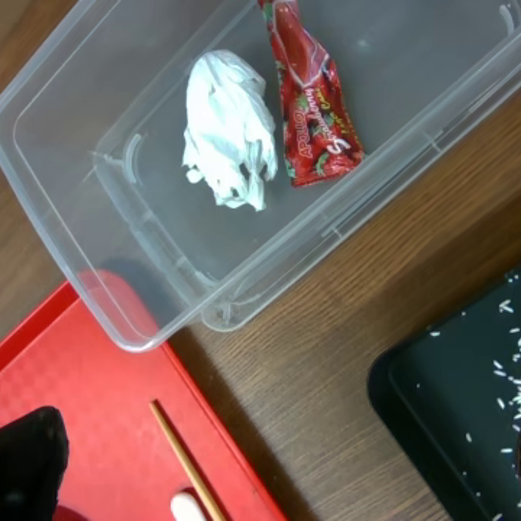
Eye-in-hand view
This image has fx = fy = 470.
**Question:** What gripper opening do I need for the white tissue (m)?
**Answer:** Something like 0.059 m.

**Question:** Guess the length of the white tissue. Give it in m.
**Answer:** It comes to about 0.101 m.

